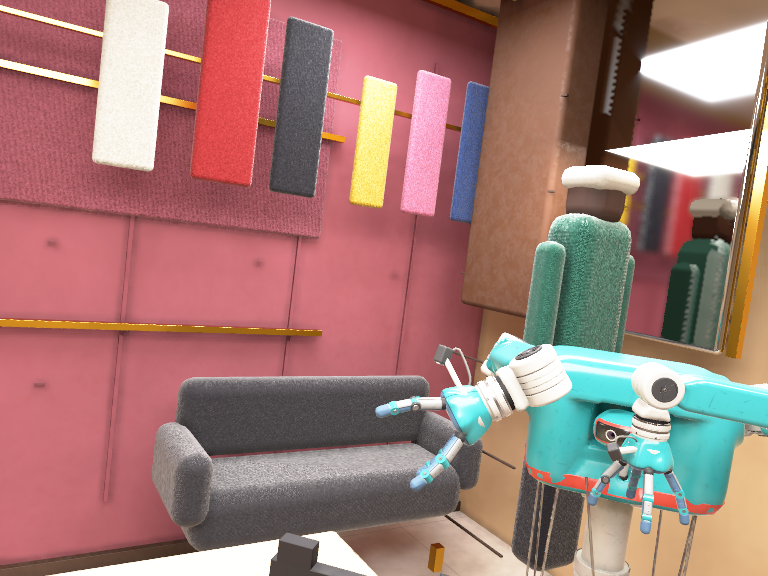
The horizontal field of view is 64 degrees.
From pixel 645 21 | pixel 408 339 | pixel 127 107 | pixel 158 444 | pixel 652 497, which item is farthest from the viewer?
pixel 408 339

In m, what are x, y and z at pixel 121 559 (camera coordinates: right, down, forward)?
(-1.212, 1.254, 2.819)

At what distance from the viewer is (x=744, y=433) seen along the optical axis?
4.238 feet

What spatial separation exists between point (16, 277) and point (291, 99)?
1.35 meters

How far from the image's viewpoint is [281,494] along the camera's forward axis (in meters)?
2.44

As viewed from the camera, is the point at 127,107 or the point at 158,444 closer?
the point at 127,107

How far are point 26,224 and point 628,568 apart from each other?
8.095 ft

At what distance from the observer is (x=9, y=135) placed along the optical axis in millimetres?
2384

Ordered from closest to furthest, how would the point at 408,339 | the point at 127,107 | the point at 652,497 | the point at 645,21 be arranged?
the point at 652,497, the point at 127,107, the point at 645,21, the point at 408,339

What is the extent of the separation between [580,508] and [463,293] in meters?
1.24

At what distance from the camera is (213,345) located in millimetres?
2953

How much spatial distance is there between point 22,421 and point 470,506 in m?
2.52

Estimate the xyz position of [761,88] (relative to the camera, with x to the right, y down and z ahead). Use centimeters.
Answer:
(140.4, -74.2, 227.1)

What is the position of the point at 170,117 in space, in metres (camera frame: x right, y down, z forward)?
(-0.938, -0.749, 2.681)

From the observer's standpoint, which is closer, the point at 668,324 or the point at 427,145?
the point at 668,324

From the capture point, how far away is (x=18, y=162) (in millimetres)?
2411

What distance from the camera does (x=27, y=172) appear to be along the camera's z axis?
7.975 feet

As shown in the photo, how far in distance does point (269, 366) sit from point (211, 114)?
50.51 inches

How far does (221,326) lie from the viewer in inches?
114.53

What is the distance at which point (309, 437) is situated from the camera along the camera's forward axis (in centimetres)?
285.6

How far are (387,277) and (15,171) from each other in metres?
1.83

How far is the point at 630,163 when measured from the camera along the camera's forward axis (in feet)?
8.94

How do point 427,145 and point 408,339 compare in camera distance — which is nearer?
point 427,145
